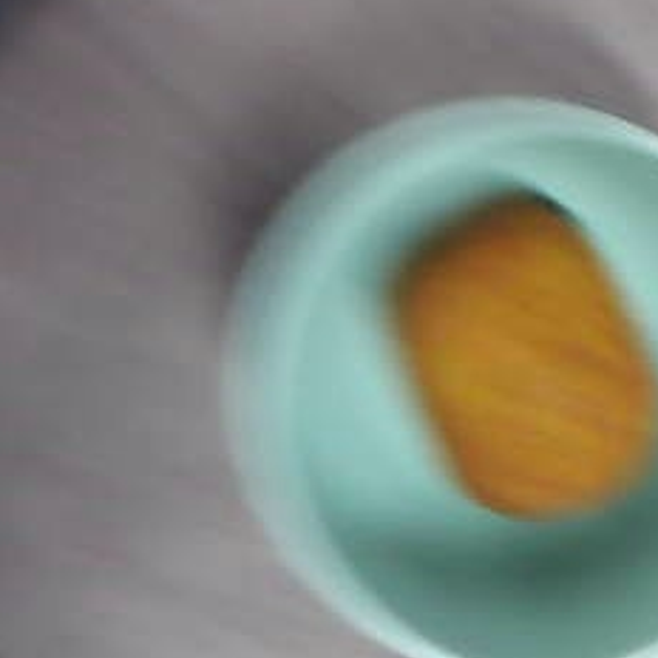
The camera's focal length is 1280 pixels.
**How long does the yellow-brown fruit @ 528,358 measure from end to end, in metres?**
Around 0.073 metres

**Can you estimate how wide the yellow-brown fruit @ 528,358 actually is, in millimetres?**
Around 50 millimetres

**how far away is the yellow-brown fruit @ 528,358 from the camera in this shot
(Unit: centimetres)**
Around 28.2 centimetres

